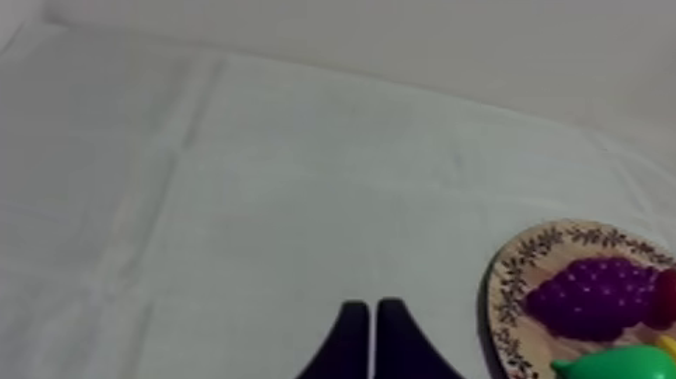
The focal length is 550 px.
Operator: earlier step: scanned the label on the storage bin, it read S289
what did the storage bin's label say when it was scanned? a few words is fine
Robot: it read S289
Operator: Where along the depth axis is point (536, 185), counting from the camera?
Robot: It's roughly 0.563 m from the lens.
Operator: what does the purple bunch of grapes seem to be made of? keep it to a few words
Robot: plastic, by the look of it
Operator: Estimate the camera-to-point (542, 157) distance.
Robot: It's 0.620 m away.
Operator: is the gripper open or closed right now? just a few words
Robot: closed, or very nearly
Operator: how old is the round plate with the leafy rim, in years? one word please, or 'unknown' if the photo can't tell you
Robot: unknown
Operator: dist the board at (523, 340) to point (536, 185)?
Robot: My estimate is 0.239 m.
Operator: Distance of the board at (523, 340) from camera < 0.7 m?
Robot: Yes.
